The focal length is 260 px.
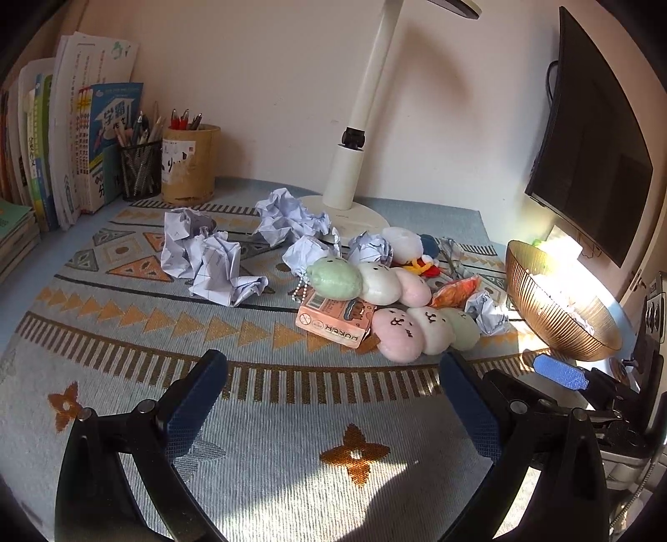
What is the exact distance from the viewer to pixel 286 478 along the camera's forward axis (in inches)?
4.25

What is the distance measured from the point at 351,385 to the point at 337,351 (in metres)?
0.031

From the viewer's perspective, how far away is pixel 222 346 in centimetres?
17.1

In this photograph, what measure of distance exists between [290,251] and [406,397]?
16.6cm

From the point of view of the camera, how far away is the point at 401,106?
36.6 centimetres

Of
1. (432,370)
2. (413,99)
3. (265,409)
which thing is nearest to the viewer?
(265,409)

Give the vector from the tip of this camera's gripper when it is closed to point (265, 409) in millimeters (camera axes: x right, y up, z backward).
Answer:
(-40, -47, -10)

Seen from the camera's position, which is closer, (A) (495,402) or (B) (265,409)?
(A) (495,402)

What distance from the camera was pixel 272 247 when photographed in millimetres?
282

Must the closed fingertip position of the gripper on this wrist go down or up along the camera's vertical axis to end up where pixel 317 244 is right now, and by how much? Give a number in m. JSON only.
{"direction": "up", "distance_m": 0.066}

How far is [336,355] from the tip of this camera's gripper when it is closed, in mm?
65

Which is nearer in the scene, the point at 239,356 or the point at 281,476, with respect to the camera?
the point at 281,476

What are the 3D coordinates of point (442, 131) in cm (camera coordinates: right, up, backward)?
(21.2, 27.8, -39.7)

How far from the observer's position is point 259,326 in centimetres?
19.6

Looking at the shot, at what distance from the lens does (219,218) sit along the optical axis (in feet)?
1.060

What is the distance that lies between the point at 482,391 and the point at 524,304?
0.893 feet

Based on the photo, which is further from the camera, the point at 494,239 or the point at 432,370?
the point at 494,239

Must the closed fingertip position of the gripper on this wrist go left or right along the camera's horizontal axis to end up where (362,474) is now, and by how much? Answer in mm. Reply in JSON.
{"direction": "right", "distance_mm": 19}

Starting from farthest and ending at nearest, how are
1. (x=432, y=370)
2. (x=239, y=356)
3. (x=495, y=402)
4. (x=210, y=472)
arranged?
(x=432, y=370)
(x=239, y=356)
(x=210, y=472)
(x=495, y=402)

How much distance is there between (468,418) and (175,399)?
10.0 centimetres

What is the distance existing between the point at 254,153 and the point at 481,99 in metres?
0.457

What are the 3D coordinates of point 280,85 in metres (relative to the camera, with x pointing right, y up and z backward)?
(-0.083, 0.318, -0.329)

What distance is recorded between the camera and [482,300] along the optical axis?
0.760 ft

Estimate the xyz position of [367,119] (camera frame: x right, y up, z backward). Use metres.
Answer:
(0.054, 0.235, -0.325)

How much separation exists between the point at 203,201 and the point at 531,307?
1.577ft

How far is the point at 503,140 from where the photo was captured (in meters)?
0.401

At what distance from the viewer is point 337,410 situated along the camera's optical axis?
0.499 ft
